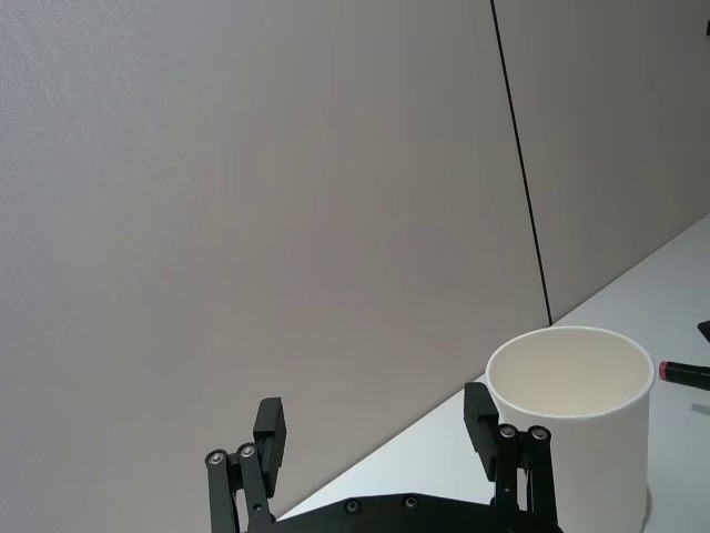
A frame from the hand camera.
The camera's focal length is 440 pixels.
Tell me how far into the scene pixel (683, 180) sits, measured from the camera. Somewhere near 24.1 in.
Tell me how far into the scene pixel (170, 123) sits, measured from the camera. Somewhere near 11.2 in.
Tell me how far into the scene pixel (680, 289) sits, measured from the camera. Somewhere near 19.6 in.
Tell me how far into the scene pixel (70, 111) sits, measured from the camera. Somewhere near 10.1 in.
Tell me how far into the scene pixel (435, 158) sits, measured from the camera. Somewhere near 15.5 in.
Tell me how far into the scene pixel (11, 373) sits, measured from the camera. Somewhere near 10.1 in.
